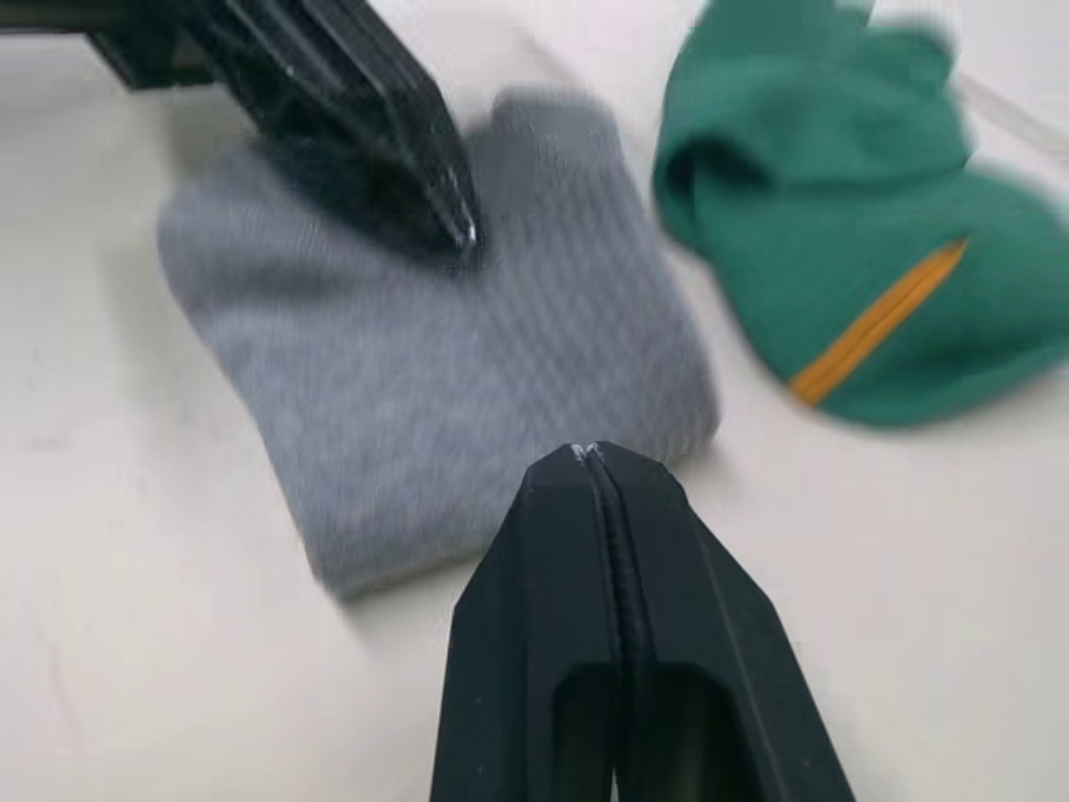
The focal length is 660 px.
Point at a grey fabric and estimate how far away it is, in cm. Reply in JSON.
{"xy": [403, 383], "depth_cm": 12.2}
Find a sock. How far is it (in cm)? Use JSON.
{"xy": [892, 276], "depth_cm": 14.5}
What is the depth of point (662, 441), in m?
0.123
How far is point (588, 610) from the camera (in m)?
0.062
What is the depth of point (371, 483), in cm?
10.9
